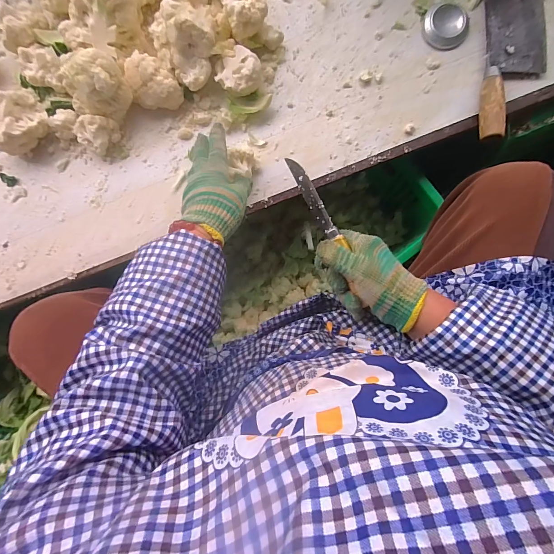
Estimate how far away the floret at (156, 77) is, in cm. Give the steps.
Endpoints: (127, 57), (176, 109)
Physical size ~ 10.2 cm
Size in pixels = sqrt((176 - 127)**2 + (109 - 57)**2) = 71 px
Focal length ~ 330 px
Depth = focal length * physical size / size in pixels = 330 * 10.2 / 71 = 47.4 cm
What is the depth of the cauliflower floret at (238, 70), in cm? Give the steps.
Endpoints: (238, 44), (238, 97)
Physical size ~ 7.4 cm
Size in pixels = 97 - 44 = 53 px
Depth = focal length * physical size / size in pixels = 330 * 7.4 / 53 = 46.1 cm
